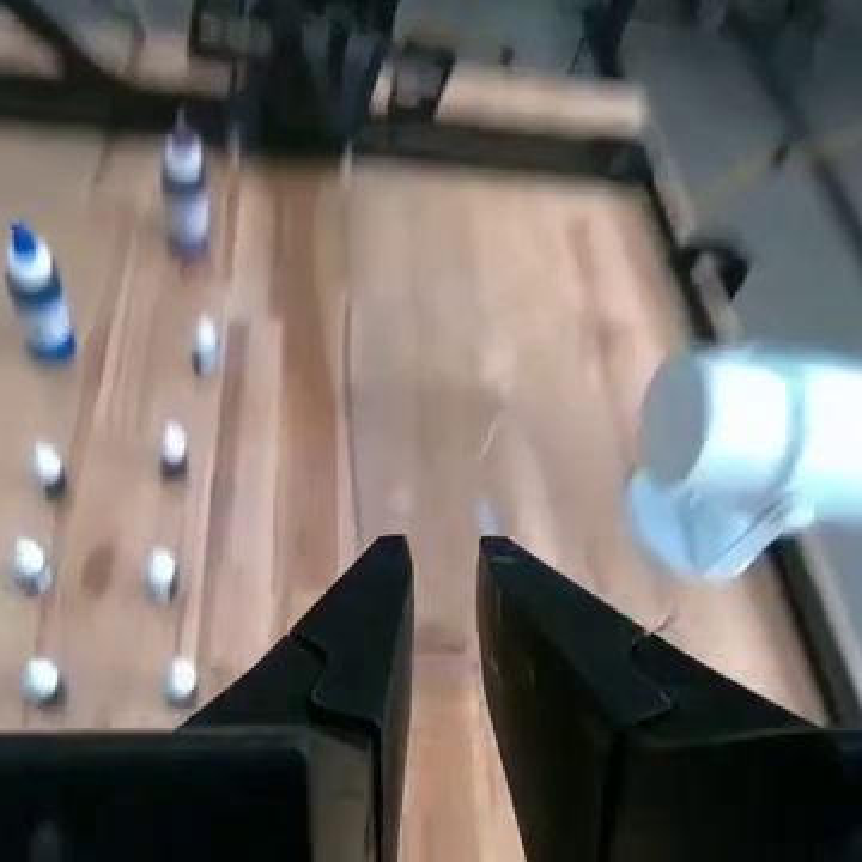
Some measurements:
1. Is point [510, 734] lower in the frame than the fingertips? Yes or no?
Yes
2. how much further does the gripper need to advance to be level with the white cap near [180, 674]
286 mm
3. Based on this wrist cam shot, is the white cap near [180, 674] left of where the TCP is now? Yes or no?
Yes
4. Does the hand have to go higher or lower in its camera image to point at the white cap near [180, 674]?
Down
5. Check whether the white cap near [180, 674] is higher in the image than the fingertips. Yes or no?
No
